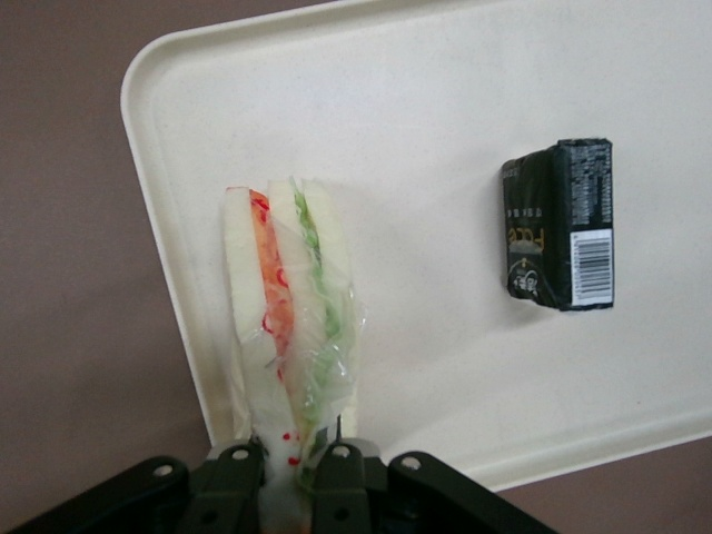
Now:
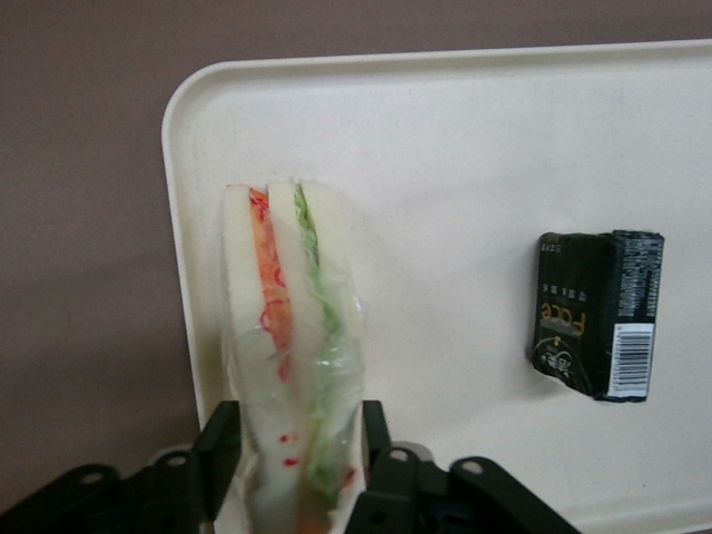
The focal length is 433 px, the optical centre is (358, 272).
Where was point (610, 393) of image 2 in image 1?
[574, 302]
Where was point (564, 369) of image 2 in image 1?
[533, 288]
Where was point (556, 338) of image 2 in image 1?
[523, 260]
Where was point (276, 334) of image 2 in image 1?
moved
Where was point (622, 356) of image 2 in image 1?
[582, 264]
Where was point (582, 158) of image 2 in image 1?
[535, 82]
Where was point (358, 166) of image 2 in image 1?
[313, 118]
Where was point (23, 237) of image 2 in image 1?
[14, 224]
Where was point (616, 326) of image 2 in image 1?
[572, 235]
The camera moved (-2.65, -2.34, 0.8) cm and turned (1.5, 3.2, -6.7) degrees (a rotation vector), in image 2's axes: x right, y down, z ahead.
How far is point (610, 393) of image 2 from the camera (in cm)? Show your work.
Match in image 1: (574, 302)
Lens distortion: small
With the camera's turn undone = (574, 302) rotated by (-1.5, -3.2, 6.7) degrees = (540, 336)
Disparity in x = 540 - 610 = -70 px
Pixels from centre = 540 - 358 = 182 px
Depth = (focal length * move right - pixels from centre * move ahead) / disparity = (433 * (-2.65) - 182 * 0.8) / (-70) = (-1147.45 - 145.6) / (-70) = -1293.05 / (-70) = 18.5 cm
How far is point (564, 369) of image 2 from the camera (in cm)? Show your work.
Match in image 1: (533, 288)
Lens distortion: small
With the camera's turn undone = (533, 288) rotated by (-1.5, -3.2, 6.7) degrees = (502, 317)
Disparity in x = 502 - 564 = -62 px
Pixels from centre = 502 - 358 = 144 px
Depth = (focal length * move right - pixels from centre * move ahead) / disparity = (433 * (-2.65) - 144 * 0.8) / (-62) = (-1147.45 - 115.2) / (-62) = -1262.65 / (-62) = 20.4 cm
